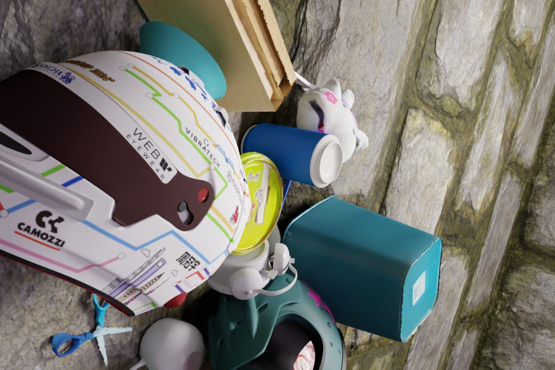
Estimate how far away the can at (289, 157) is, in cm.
76.3
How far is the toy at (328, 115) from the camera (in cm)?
84.9
